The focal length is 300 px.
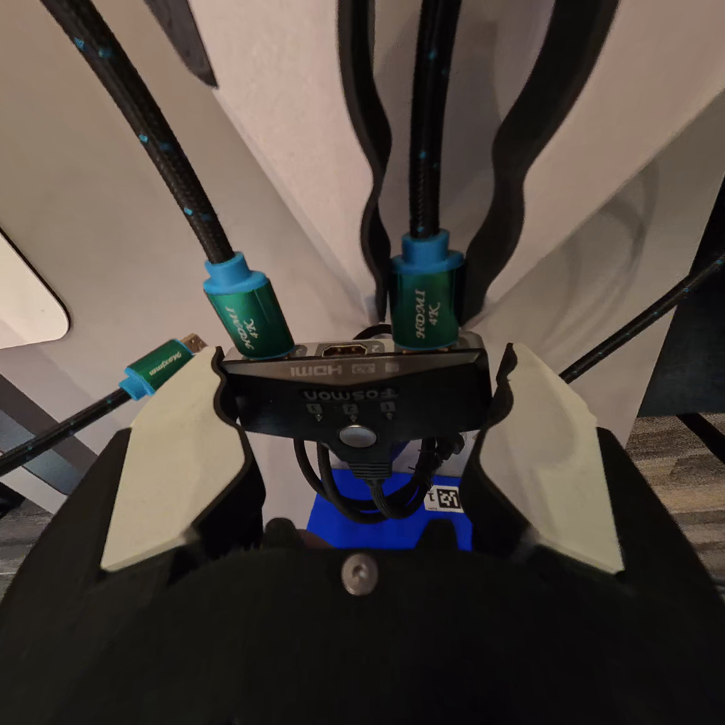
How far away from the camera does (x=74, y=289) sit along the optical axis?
235 millimetres

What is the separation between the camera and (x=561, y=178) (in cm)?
4.9

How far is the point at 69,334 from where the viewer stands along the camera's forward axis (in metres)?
0.26

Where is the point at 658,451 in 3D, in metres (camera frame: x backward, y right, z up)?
(-1.286, 1.251, -0.378)

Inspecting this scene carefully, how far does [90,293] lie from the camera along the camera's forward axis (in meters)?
0.24

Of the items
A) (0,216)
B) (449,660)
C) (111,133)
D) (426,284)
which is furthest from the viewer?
(0,216)

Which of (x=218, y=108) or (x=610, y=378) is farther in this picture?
(x=610, y=378)

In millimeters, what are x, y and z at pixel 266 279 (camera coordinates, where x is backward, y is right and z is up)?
(-86, -27, 23)

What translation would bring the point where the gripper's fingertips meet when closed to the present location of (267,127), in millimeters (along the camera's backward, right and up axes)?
(96, -15, 26)

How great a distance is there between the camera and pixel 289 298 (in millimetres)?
230

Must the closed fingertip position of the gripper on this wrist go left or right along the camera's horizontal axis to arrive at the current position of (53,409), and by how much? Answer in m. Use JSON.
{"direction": "left", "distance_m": 0.324}

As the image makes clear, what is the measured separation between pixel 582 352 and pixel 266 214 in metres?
0.26

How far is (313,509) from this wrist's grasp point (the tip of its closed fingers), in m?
0.23

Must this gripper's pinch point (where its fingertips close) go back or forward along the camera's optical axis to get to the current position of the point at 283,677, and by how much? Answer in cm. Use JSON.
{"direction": "back", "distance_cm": 10.3}

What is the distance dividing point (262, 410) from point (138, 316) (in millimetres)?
205

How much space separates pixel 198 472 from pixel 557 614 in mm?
71

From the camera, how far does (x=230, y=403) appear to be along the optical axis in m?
0.10

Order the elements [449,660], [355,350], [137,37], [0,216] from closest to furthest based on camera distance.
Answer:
[449,660]
[355,350]
[137,37]
[0,216]

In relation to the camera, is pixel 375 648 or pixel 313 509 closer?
pixel 375 648

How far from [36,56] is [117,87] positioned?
7.64 inches

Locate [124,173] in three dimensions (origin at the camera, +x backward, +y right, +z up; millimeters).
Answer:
(-187, -146, 116)

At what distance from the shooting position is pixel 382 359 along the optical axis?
0.319 feet

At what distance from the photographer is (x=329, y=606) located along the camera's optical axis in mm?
45

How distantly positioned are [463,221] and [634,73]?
0.17 m

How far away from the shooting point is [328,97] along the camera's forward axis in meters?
0.04
